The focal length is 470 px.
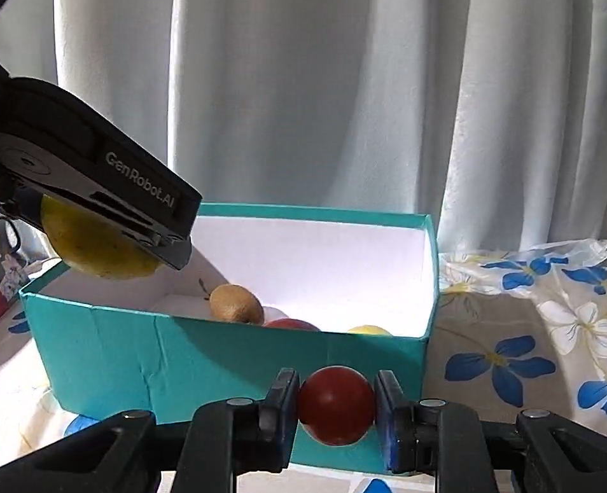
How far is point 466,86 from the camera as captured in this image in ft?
1.701

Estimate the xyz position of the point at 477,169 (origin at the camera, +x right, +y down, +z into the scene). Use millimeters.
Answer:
(213, -97, 553)

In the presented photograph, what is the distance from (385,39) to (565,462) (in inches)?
20.60

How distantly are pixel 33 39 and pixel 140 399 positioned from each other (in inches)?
19.46

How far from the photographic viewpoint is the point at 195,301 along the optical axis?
505mm

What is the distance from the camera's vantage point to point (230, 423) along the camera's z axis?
8.5 centimetres

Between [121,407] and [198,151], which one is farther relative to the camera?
[198,151]

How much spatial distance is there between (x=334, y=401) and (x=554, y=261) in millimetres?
537

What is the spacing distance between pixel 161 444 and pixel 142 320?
20.0 centimetres

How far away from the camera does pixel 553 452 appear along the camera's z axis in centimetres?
6.7

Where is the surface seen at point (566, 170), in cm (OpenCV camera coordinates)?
(33.8, -10.2, 54.3)

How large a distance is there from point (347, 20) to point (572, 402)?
0.457 metres

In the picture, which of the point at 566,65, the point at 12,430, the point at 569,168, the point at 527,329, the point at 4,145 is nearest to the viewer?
the point at 4,145

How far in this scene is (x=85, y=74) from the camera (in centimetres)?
49.4

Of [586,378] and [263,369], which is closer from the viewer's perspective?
[263,369]

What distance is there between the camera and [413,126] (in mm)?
542

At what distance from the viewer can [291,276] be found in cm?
47.3

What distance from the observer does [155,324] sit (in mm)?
271

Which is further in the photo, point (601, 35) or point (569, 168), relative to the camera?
point (569, 168)

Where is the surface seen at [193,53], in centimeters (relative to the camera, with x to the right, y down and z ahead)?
(-12.4, -21.5, 48.7)

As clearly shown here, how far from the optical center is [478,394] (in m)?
0.346

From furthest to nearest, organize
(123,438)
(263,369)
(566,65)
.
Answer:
(566,65) → (263,369) → (123,438)

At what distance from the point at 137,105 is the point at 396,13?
1.048 feet
